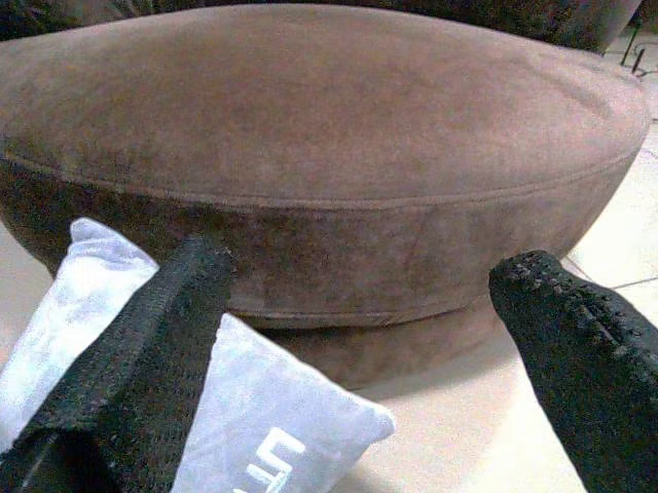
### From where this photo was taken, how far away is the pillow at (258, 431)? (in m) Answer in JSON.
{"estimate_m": 0.25}

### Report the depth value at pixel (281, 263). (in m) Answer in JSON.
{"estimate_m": 0.34}

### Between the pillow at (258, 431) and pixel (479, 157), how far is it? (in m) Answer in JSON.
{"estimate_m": 0.25}

